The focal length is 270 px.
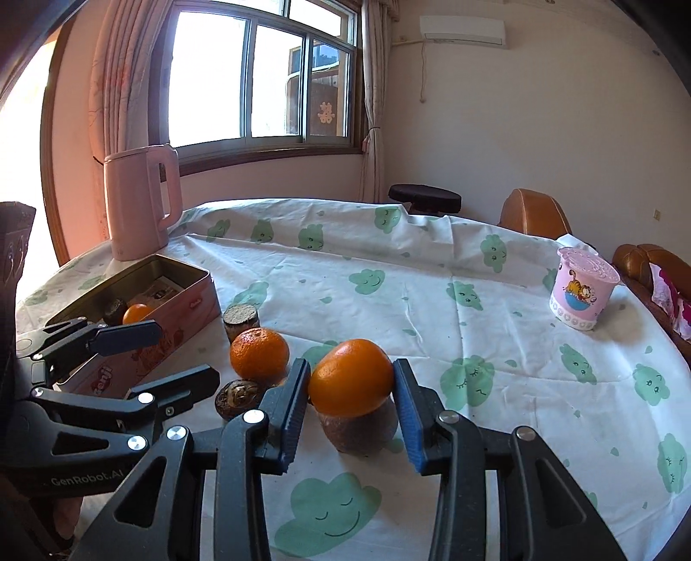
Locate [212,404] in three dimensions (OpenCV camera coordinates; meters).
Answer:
(-0.103, 0.082, 0.171)

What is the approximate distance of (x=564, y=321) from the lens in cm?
26.7

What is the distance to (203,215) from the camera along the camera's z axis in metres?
0.46

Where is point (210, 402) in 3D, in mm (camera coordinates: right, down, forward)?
(-105, 81, 172)

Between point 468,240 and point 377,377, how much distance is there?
0.34 metres

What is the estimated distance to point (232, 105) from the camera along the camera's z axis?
111.8 centimetres

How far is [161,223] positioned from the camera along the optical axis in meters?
0.41

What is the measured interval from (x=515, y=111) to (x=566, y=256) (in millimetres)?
2276

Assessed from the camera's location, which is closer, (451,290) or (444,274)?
(451,290)

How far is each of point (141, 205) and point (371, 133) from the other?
215.4 centimetres

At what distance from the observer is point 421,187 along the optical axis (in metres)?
2.10

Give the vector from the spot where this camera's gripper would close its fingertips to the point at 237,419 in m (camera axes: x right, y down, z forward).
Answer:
(-0.036, 0.002, -0.057)

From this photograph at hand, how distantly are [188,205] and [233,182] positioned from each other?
0.30m

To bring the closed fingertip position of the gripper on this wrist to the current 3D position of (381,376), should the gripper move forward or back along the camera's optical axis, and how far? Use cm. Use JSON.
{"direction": "back", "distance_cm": 2.3}

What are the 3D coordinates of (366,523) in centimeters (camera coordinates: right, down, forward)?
(1.0, 12.6, 10.8)

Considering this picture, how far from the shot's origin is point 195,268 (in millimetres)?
260

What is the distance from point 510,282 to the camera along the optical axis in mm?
343

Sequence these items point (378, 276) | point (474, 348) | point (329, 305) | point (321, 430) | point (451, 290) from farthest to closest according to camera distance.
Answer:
1. point (378, 276)
2. point (451, 290)
3. point (329, 305)
4. point (474, 348)
5. point (321, 430)

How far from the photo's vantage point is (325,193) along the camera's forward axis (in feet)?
6.45

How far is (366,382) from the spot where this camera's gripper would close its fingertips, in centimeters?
2.7

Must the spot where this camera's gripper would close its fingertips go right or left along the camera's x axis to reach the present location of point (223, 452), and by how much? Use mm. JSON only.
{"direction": "left", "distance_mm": 35}

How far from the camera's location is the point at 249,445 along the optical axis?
0.06 metres

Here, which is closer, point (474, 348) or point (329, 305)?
point (474, 348)

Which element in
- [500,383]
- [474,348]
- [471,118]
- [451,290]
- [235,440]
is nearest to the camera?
[235,440]

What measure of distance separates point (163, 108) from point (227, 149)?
1.575ft

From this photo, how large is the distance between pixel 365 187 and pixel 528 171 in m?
1.51
